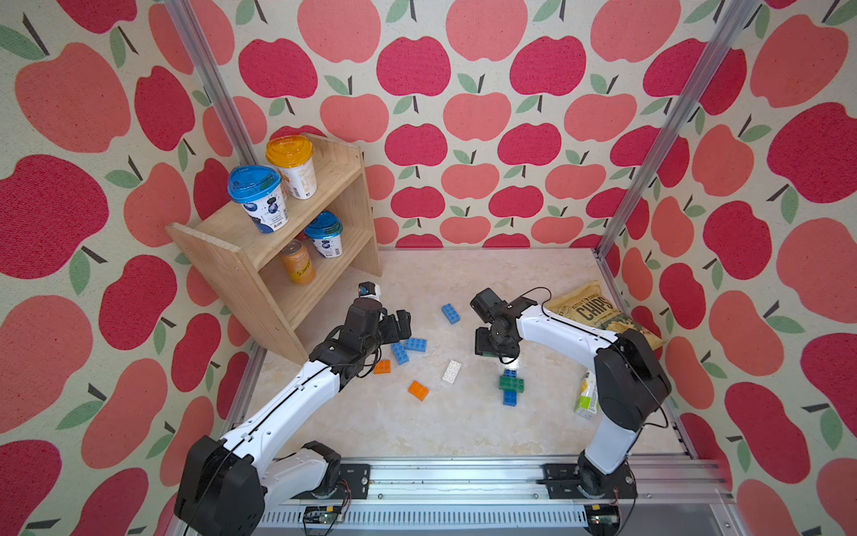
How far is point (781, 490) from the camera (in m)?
0.641
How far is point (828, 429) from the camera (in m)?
0.553
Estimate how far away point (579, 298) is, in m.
1.015
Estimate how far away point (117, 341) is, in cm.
57.5
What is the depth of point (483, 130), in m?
0.940
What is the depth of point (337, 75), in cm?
82.7
